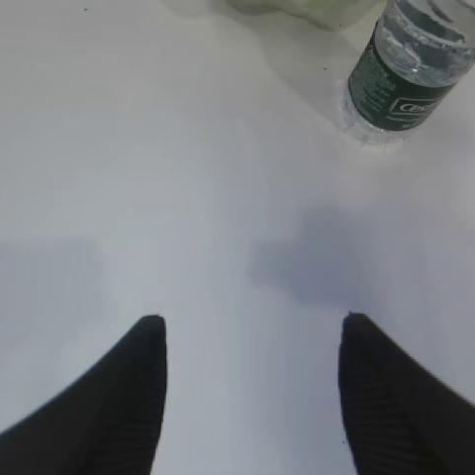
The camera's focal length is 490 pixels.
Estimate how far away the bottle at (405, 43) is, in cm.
28.0
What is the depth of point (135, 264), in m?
0.32
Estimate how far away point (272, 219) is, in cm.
33.2
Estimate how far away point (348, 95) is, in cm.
33.9
